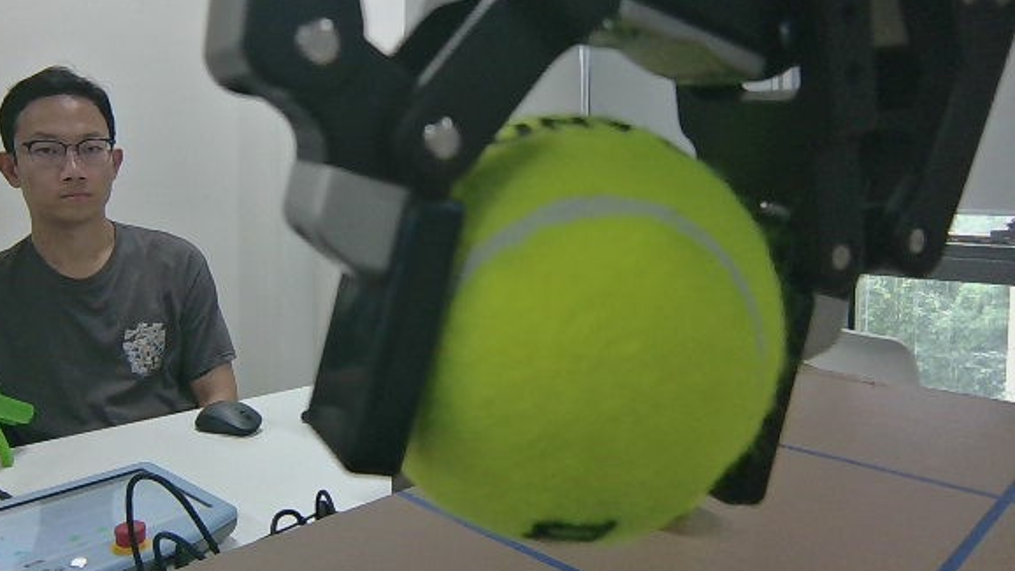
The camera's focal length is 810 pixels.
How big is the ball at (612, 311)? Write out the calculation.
Physical span ≈ 6.0 cm
Edges: (568, 542), (647, 133)
Apparent span = √((647 - 568)² + (542 - 133)²) = 417 px
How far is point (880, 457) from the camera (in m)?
0.859
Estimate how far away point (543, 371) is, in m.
0.106
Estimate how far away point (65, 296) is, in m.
1.390
